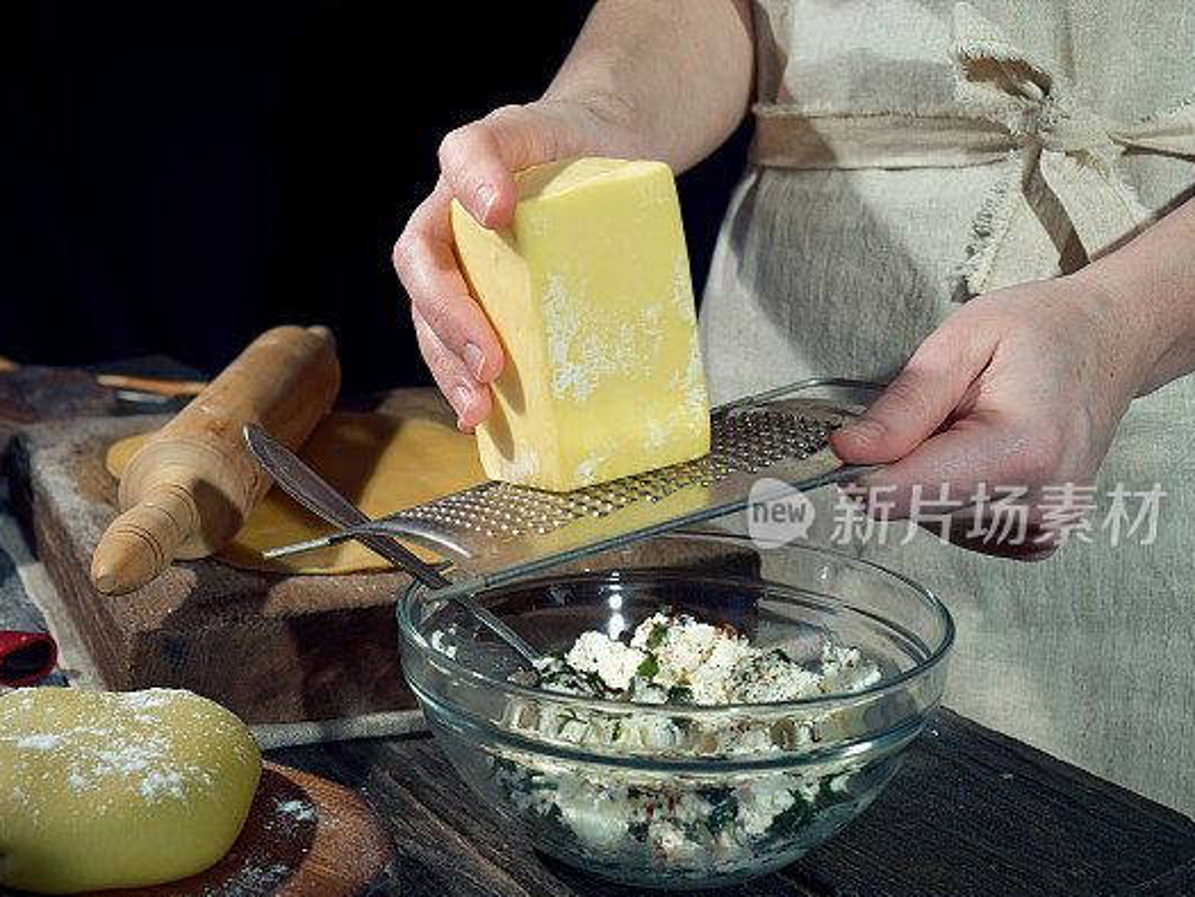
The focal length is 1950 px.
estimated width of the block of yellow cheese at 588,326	7.6 centimeters
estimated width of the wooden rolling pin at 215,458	5.4 centimeters
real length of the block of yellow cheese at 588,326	12.5 centimeters
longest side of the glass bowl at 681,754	17.4 centimeters
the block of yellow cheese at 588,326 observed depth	74.6 centimeters
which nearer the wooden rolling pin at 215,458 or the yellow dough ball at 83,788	the yellow dough ball
